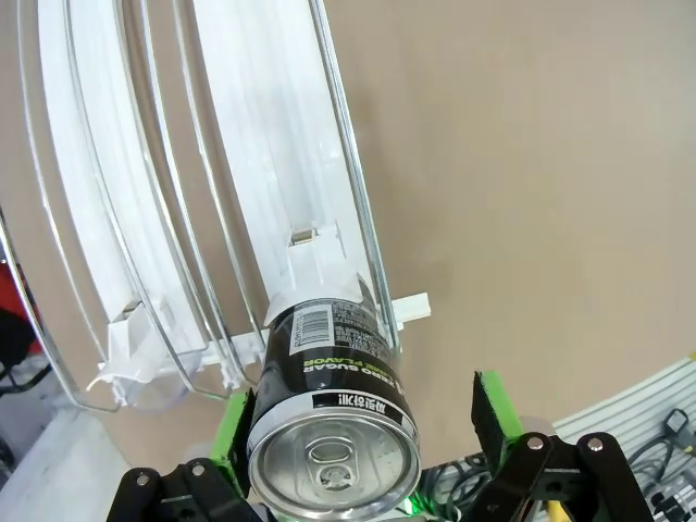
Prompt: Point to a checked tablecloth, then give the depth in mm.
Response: This photo doesn't show any checked tablecloth.

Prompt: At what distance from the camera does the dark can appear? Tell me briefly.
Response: Estimated at 106mm.

